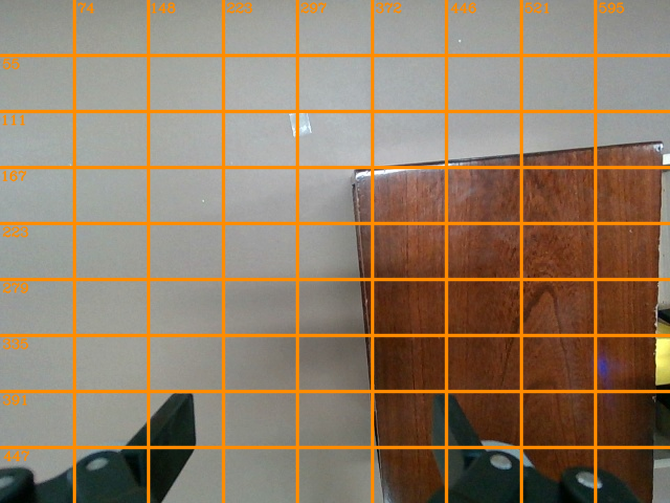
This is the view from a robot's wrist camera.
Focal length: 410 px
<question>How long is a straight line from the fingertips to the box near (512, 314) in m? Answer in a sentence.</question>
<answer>The box near (512, 314) is located 0.248 meters from the end effector's fingertips.</answer>
